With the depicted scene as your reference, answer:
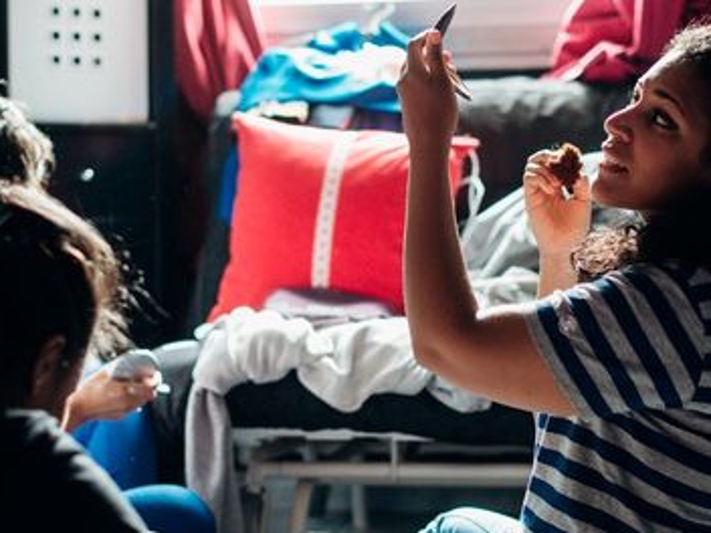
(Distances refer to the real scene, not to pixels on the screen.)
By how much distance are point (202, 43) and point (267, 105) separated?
39 centimetres

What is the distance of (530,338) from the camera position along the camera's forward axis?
1448 mm

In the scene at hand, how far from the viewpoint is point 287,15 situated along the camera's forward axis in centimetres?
386

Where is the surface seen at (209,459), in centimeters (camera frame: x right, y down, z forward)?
(-24, 31, 277)

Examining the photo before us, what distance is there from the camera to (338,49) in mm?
3566

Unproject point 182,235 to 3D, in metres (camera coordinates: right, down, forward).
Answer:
(-0.37, -0.07, 3.68)

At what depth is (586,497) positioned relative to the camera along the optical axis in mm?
1530

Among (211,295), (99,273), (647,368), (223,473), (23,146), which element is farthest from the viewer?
(211,295)

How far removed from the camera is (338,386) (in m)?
2.74

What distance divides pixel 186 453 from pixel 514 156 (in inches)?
37.8

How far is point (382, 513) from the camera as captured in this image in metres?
3.67

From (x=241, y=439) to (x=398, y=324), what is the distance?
333mm

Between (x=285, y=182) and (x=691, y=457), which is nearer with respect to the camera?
(x=691, y=457)

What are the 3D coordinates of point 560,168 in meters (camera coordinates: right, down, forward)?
(0.23, -0.11, 1.87)

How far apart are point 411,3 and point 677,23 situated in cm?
65

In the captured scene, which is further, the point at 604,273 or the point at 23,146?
the point at 23,146

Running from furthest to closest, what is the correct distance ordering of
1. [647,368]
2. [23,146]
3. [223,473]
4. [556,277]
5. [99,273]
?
[223,473], [23,146], [556,277], [647,368], [99,273]

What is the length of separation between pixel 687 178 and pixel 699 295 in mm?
149

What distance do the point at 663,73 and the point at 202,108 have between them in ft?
7.15

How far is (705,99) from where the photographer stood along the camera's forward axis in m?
1.57

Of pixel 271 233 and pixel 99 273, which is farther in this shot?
pixel 271 233

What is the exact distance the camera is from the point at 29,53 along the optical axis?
11.4 ft

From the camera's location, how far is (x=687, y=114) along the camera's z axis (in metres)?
1.57
